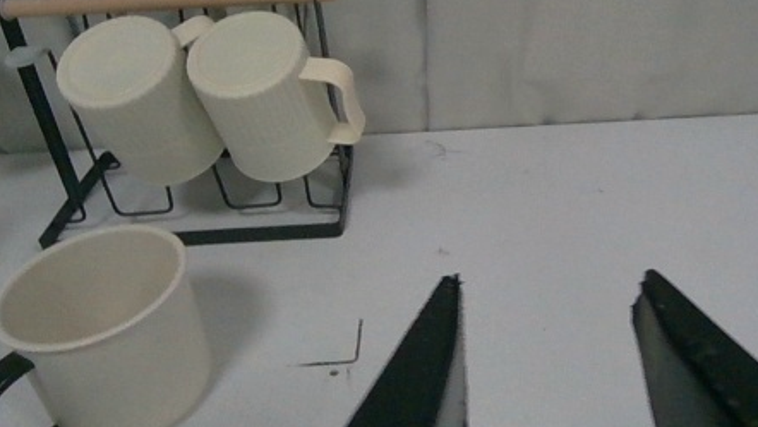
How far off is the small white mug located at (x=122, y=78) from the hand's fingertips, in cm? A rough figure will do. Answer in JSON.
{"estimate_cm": 38}
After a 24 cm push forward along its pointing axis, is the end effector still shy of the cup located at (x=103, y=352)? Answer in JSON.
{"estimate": false}
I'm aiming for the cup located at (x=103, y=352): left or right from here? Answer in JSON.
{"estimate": "left"}
